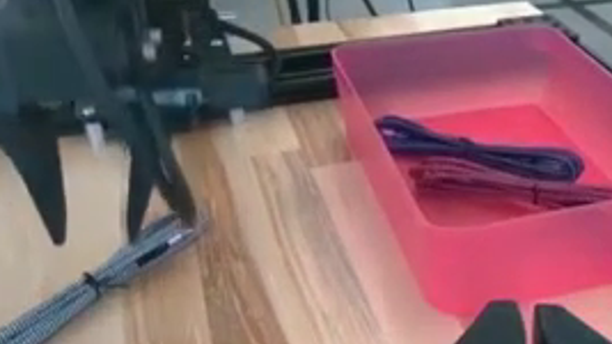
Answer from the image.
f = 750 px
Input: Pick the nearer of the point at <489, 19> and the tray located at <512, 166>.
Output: the tray located at <512, 166>
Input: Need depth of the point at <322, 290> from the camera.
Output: roughly 17.2 in
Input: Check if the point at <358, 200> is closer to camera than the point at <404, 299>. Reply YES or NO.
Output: NO
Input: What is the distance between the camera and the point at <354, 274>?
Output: roughly 17.6 in
